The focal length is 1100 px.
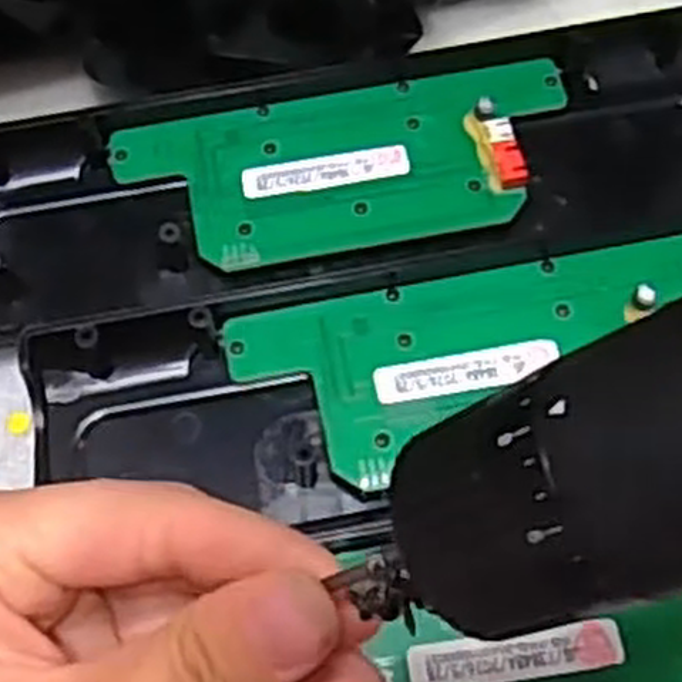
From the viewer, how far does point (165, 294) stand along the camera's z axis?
1.023 ft

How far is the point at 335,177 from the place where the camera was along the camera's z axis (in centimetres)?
32.1

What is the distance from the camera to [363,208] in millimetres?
317

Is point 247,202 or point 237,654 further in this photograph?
point 247,202

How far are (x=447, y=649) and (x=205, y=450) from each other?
0.080 m

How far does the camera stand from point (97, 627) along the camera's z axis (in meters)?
0.221

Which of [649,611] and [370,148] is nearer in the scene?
[649,611]

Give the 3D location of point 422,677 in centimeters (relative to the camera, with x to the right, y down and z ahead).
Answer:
(1.8, 7.6, 26.4)

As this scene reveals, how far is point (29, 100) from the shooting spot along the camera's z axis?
0.354 m

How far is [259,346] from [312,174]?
5.7 centimetres

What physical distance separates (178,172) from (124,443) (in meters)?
0.083

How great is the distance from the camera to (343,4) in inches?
12.54

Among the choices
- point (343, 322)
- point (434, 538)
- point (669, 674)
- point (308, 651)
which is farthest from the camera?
point (343, 322)

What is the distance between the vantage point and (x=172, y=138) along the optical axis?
327mm

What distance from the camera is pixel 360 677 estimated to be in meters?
0.211

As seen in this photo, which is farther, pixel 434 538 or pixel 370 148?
pixel 370 148

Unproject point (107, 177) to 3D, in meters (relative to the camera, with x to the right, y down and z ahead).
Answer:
(-0.071, -0.050, 0.326)

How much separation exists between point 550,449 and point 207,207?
0.190 m

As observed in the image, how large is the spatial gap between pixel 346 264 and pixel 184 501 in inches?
4.84

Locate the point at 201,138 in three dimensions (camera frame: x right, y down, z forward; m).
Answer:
(-0.042, -0.061, 0.327)

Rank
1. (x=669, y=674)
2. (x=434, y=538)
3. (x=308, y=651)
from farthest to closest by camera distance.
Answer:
(x=669, y=674), (x=308, y=651), (x=434, y=538)

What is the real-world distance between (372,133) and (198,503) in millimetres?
157

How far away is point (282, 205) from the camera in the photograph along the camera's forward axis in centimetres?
31.8
